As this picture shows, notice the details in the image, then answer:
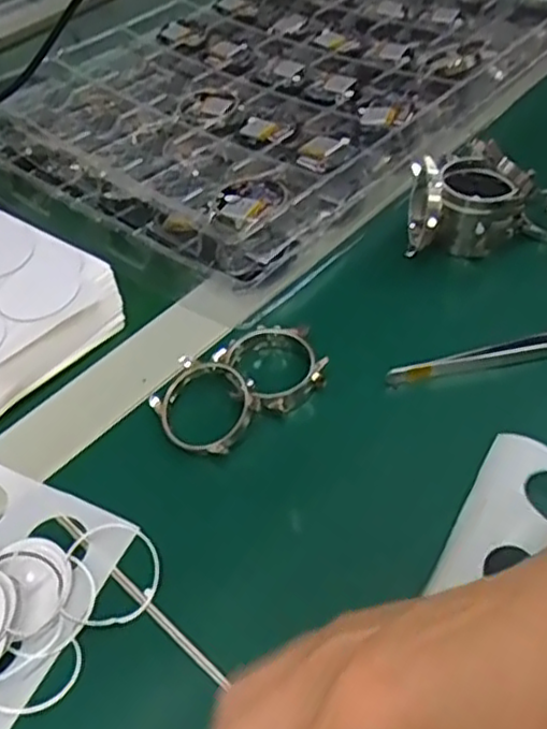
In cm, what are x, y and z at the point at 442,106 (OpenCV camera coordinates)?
(11.4, -17.4, 48.9)

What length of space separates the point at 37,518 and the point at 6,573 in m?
0.032

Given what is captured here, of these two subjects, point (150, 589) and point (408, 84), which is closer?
point (150, 589)

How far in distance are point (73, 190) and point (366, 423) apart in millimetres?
250

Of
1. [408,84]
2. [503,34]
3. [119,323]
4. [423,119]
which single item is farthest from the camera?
[503,34]

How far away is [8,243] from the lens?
0.411 meters

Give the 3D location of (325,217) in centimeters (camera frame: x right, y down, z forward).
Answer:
(3.2, -9.1, 44.7)

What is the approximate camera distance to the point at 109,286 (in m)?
0.390

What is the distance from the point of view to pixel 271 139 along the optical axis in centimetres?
49.6

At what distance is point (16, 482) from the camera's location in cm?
34.7

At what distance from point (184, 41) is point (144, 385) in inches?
13.92

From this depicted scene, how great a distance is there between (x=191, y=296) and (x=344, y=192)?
0.126 m

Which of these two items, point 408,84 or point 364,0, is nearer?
point 408,84

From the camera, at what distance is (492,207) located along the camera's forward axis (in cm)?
39.7

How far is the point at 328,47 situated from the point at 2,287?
339 mm

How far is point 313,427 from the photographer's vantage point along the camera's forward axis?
370 millimetres

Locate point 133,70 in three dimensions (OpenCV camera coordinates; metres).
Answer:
(-0.113, -0.239, 0.579)

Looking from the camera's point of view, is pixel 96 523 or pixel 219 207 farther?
pixel 219 207

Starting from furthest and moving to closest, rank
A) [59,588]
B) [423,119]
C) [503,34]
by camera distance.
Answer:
[503,34] > [423,119] > [59,588]

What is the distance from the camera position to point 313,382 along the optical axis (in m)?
0.366

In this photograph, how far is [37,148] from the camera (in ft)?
1.682

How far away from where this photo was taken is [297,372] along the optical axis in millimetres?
388

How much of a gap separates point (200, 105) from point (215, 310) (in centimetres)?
20.2
